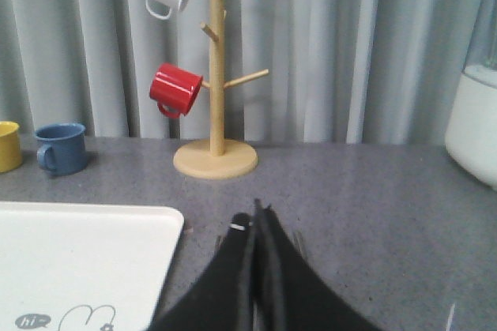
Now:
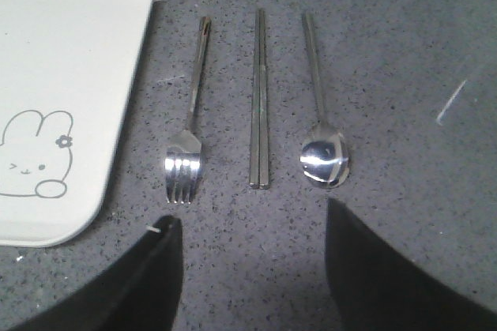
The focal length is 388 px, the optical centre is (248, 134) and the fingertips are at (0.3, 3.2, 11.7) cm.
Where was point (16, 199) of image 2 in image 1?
out of view
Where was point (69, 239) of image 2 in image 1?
out of view
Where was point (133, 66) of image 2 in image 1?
[166, 270]
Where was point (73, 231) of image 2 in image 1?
out of view
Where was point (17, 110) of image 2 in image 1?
[73, 305]
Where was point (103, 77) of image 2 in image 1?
[142, 279]
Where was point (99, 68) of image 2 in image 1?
[138, 273]
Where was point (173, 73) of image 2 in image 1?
[195, 275]
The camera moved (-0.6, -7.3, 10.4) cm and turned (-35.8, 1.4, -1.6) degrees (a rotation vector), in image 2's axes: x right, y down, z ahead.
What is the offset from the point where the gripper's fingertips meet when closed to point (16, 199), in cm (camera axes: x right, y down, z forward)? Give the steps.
In image 1: out of view, so can't triangulate
Depth ≈ 26.1 cm
Right of the camera ≈ -15.4 cm
Down from the camera ≈ 4.3 cm
From the fingertips = (right, down, depth) - fingertips = (-15.4, 4.3, 26.1) - (0.3, 3.2, 11.7) = (-15.7, 1.1, 14.4) cm
Between the fingers? no
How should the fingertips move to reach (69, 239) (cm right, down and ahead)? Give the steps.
In image 1: out of view, so can't triangulate
Depth ≈ 24.3 cm
Right of the camera = (x - centre x) * depth / focal length = (69 - 248) * 24.3 / 388 = -11.2 cm
Down from the camera = (y - centre y) * depth / focal length = (239 - 134) * 24.3 / 388 = 6.6 cm
From the fingertips = (right, down, depth) - fingertips = (-11.2, 6.6, 24.3) - (0.3, 3.2, 11.7) = (-11.5, 3.4, 12.6) cm
Between the fingers? no
